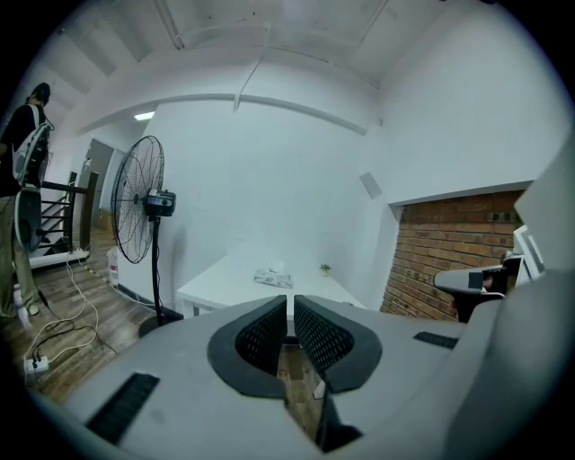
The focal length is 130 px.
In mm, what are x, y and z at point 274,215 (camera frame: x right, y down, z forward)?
(-106, -105, 974)

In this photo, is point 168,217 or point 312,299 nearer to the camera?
point 312,299

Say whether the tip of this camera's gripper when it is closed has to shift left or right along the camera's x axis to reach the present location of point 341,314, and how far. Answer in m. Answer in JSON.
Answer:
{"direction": "right", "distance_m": 0.025}

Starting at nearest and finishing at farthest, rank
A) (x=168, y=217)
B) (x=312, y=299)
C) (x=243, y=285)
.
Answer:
(x=312, y=299) → (x=243, y=285) → (x=168, y=217)

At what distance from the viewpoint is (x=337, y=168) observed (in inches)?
40.40

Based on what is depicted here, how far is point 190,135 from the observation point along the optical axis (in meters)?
0.853

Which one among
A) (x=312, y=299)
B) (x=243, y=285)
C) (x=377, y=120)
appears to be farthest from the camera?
(x=377, y=120)

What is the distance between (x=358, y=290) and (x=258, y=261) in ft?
2.780

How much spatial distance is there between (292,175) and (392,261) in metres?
1.056

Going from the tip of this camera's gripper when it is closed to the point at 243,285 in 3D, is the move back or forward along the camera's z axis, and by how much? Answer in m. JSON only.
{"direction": "forward", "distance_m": 0.455}

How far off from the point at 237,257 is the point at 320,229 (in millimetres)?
648

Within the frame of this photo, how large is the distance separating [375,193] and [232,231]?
1.180 metres

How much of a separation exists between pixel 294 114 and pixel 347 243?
1.196 m

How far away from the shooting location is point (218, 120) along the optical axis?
0.880 meters

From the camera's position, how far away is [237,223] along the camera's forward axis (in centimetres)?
93.9

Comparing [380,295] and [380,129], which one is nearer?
[380,295]

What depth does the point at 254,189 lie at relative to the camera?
947 millimetres

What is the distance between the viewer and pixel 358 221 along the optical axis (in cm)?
106.6

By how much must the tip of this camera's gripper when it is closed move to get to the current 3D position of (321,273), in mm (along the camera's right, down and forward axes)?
(221, 262, 821)

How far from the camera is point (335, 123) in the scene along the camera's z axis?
101.3 cm

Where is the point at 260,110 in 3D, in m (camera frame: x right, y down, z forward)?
(-0.240, -1.023, 0.923)

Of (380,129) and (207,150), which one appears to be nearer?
(207,150)

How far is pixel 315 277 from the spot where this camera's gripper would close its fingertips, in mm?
833

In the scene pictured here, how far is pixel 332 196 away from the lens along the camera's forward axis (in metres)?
1.028

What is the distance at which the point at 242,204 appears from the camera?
93.9 centimetres

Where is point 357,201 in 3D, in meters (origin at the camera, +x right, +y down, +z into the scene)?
(0.571, -0.236, 1.059)

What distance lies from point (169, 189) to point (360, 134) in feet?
5.739
